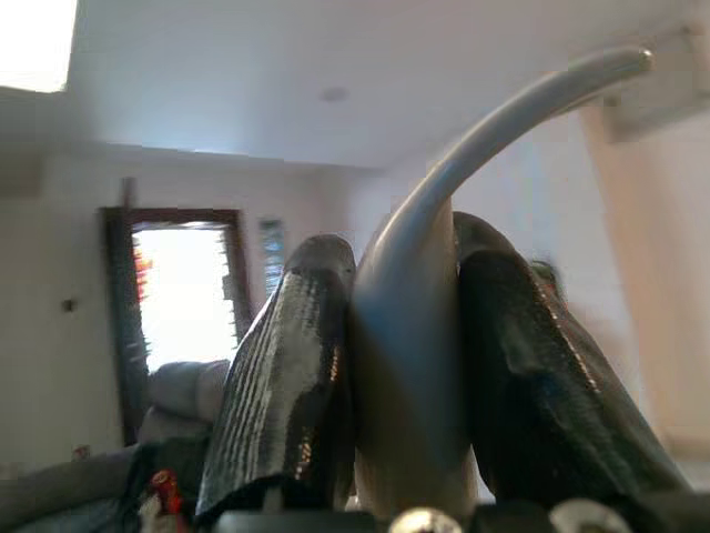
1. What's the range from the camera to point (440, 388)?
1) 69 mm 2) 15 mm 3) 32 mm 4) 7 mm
1
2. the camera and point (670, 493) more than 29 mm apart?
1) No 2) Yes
2
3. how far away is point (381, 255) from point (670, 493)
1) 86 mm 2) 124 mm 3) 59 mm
3
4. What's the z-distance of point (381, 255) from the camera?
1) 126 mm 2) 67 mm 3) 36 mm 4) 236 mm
2
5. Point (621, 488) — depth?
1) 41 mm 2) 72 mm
2
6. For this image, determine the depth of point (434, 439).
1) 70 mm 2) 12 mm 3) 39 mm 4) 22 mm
1
